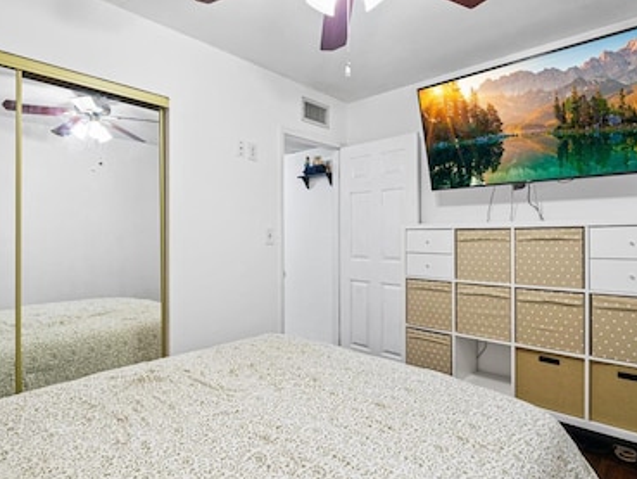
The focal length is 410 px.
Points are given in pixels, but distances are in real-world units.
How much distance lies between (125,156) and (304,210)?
220cm

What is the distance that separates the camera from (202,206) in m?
2.80

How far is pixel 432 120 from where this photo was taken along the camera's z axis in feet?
9.95

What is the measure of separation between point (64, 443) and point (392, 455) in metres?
0.91

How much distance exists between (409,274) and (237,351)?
5.28 ft

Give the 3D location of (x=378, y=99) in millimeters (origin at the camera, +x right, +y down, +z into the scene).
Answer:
(552, -1321, 3860)

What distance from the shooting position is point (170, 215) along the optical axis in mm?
2605

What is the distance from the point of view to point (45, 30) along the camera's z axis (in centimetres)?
205

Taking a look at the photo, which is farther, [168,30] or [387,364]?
[168,30]

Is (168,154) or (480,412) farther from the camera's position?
(168,154)

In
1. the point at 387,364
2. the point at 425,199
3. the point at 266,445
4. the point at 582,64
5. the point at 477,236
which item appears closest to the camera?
the point at 266,445

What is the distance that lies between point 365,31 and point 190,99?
1.24 meters

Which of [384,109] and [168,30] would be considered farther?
[384,109]

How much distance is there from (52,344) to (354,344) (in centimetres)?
251

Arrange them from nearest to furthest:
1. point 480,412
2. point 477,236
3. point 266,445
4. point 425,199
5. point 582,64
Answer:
point 266,445 → point 480,412 → point 582,64 → point 477,236 → point 425,199

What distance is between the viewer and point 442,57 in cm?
310

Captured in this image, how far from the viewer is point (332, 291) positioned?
4.01 metres

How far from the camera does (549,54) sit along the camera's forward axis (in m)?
2.47

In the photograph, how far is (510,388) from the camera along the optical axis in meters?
2.88

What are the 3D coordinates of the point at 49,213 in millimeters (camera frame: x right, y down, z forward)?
(-1456, -144, 2130)

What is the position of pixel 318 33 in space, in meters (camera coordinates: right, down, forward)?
(-0.01, -1.36, 2.68)

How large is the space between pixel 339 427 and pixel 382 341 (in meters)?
2.43

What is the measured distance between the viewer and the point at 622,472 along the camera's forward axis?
2311 mm
